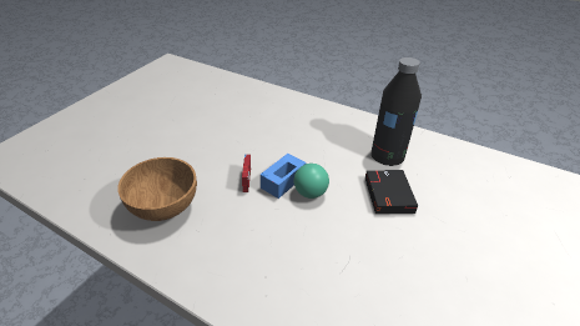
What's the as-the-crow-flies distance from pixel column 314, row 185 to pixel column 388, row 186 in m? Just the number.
0.125

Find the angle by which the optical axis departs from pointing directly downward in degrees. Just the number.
50

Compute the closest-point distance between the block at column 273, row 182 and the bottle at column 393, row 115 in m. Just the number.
0.135

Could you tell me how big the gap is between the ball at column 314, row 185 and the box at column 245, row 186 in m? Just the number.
0.074

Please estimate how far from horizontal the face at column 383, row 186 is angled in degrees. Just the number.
0

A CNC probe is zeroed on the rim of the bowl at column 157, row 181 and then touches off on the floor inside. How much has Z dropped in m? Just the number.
0.054

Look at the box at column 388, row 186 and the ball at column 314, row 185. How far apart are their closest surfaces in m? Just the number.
0.069

